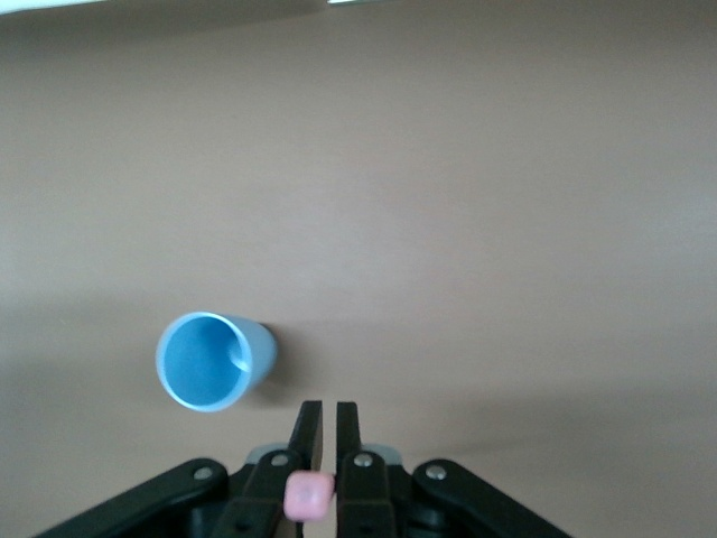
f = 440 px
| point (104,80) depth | 50.4 cm |
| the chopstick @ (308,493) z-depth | 9.9 cm |
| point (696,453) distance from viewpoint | 39.6 cm |
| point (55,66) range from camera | 51.4 cm |
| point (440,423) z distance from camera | 42.7 cm |
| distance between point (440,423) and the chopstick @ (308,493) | 35.5 cm |
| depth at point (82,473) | 47.4 cm |
